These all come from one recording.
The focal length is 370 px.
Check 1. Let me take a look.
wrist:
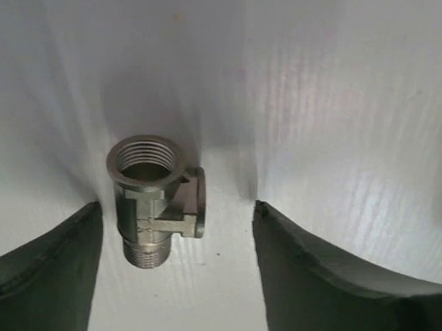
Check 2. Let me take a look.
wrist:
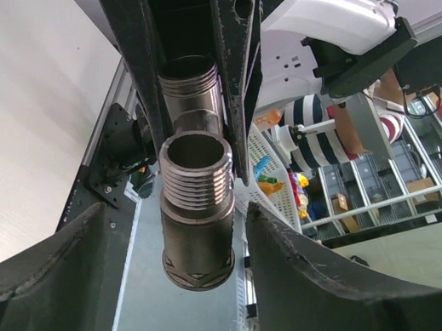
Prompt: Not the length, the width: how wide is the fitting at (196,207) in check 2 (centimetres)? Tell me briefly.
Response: It measures about 2.1 cm.

